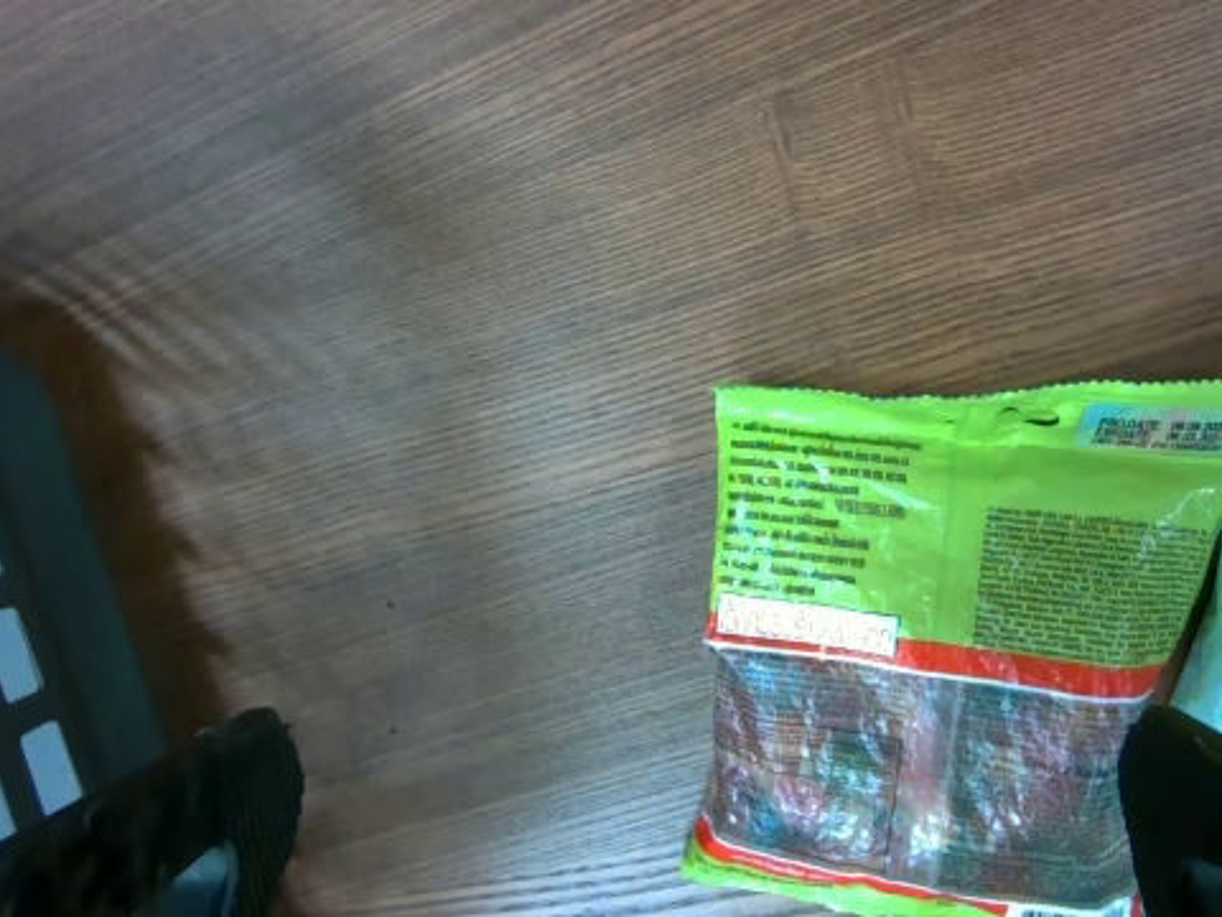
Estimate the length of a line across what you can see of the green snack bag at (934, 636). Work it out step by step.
True span ≈ 12.2 cm
Edge pixels: (709, 619), (1166, 654)
Span in the image = √((1166 − 709)² + (654 − 619)²) = 458 px
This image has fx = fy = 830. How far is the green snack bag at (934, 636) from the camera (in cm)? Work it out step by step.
Distance from the camera = focal length × true span / span in the image = 830 × 12.2 / 458 = 22.1 cm
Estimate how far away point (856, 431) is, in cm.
22.3
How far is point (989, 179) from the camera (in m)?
0.23
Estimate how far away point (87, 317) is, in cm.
28.0
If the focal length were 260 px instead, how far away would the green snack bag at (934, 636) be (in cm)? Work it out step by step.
Distance from the camera = focal length × true span / span in the image = 260 × 12.2 / 458 = 6.9 cm
